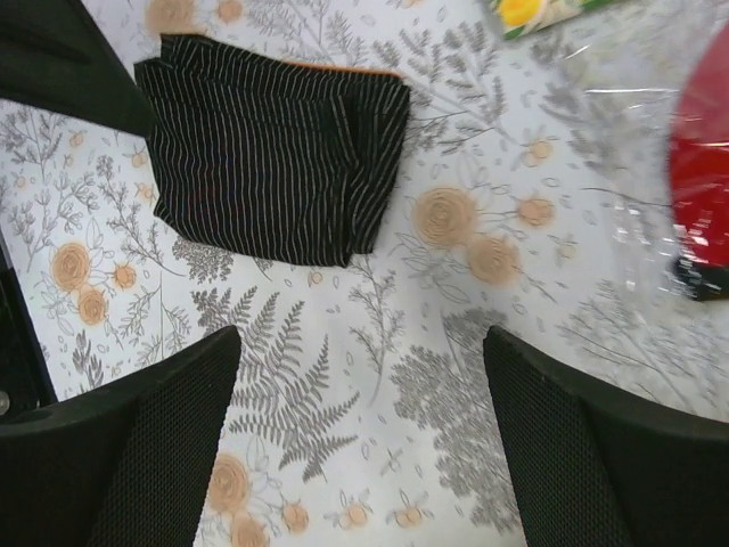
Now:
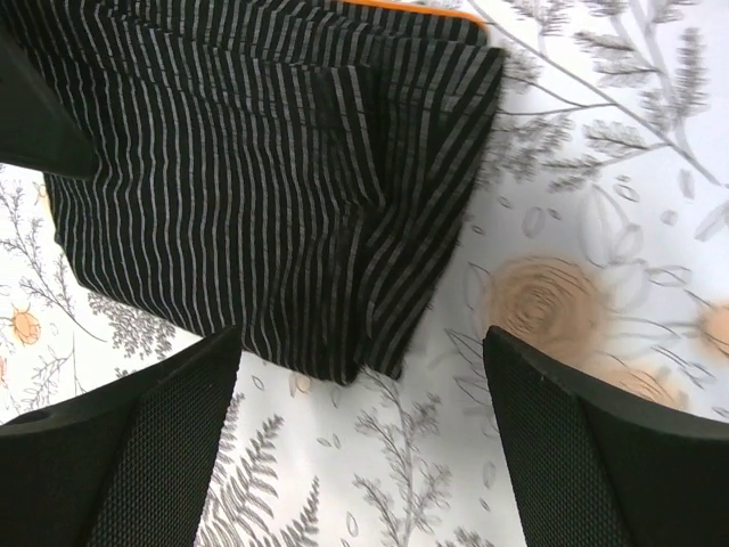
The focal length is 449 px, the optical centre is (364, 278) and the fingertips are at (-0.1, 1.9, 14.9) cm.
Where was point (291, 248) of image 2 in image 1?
[307, 197]
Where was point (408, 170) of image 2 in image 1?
[369, 145]
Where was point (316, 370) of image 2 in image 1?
[325, 260]
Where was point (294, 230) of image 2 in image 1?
[309, 187]
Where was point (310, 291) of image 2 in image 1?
[320, 216]
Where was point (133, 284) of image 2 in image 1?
[213, 225]
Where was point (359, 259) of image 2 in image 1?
[347, 192]
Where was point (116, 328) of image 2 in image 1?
[192, 266]
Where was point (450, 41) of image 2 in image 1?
[385, 83]
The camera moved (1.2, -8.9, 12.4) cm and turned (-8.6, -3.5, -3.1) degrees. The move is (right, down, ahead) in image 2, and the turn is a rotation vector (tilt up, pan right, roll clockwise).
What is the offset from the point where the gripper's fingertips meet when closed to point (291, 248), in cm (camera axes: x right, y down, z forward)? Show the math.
Match in image 1: (307, 197)
Lens distortion: small
Without the rotation = (307, 197) rotated by (8.6, 3.5, 3.1) degrees = (339, 123)
Parallax in y = 123 - 248 = -125 px
Pixels from centre = 123 - 278 = -155 px
Depth = (focal length * move down - pixels from centre * move ahead) / parallax = (449 * (-8.9) - (-155) * 12.4) / (-125) = (-3996.1 - (-1922)) / (-125) = -2074.1 / (-125) = 16.6 cm
Right of the camera = (x - centre x) * depth / focal length = (291 - 364) * 16.6 / 449 = -2.7 cm
Down from the camera = (y - centre y) * depth / focal length = (248 - 278) * 16.6 / 449 = -1.1 cm
From the fingertips = (right, down, depth) - fingertips = (-2.7, -1.1, 16.6) - (-0.1, 1.9, 14.9) = (-2.6, -3.0, 1.7) cm
Between the fingers? no
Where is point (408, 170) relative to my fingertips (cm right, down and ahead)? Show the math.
Match in image 1: (369, 145)
Lens distortion: small
Without the rotation = (369, 145) rotated by (8.6, 3.5, 3.1) degrees = (407, 68)
Parallax in y = 68 - 170 = -102 px
Pixels from centre = 68 - 278 = -210 px
Depth = (focal length * move down - pixels from centre * move ahead) / parallax = (449 * (-8.9) - (-210) * 12.4) / (-102) = (-3996.1 - (-2604)) / (-102) = -1392.1 / (-102) = 13.6 cm
Right of the camera = (x - centre x) * depth / focal length = (408 - 364) * 13.6 / 449 = 1.3 cm
Down from the camera = (y - centre y) * depth / focal length = (170 - 278) * 13.6 / 449 = -3.3 cm
From the fingertips = (right, down, depth) - fingertips = (1.3, -3.3, 13.6) - (-0.1, 1.9, 14.9) = (1.4, -5.2, -1.3) cm
Between the fingers? no
